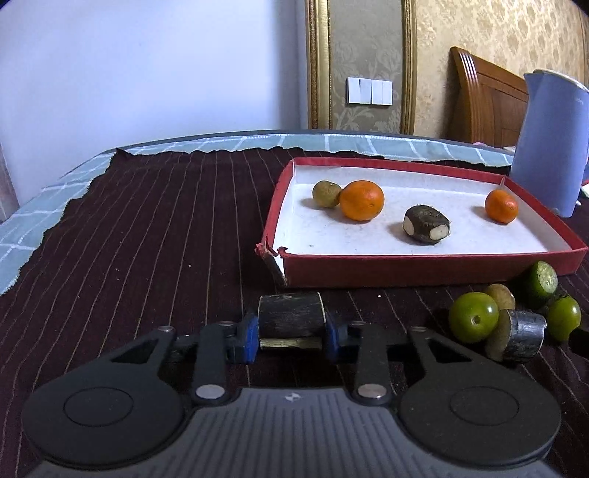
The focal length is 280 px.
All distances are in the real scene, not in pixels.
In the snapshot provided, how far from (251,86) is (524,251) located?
0.880m

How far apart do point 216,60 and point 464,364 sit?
3.171ft

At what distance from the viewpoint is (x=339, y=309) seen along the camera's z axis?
17.6 centimetres

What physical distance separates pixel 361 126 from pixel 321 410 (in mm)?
956

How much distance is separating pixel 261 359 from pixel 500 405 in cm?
12.5

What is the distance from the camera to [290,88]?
83.1cm

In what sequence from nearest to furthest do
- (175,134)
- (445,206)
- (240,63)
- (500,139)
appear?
(445,206)
(240,63)
(175,134)
(500,139)

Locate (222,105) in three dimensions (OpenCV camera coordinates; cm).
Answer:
(-23.3, -46.7, 81.8)

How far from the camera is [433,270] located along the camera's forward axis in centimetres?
17.2

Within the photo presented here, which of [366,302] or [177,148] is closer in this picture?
[366,302]

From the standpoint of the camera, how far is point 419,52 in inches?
30.73

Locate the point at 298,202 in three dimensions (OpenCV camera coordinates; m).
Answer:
(0.007, -0.046, 0.295)

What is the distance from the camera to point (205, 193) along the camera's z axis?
33.0 centimetres

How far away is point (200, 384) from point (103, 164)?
26.39 inches

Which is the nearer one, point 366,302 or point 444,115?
point 366,302

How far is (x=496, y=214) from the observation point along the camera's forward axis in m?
0.253

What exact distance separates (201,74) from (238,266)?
82.2 centimetres

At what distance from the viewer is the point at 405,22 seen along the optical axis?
66.7 centimetres

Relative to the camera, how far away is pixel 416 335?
8.5 centimetres

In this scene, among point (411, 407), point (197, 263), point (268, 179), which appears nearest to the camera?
point (411, 407)

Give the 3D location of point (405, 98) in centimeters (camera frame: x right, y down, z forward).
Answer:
(41.0, -52.8, 83.5)

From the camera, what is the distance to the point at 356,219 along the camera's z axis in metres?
0.259
